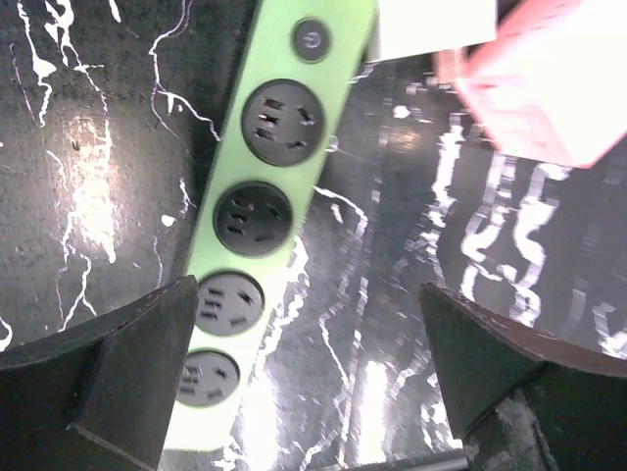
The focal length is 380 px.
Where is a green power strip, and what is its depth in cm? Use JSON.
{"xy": [201, 429], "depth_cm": 20.8}
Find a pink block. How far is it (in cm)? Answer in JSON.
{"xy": [545, 90], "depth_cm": 15.8}
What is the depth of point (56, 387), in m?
0.07
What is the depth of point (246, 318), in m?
0.19
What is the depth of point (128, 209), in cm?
18.9
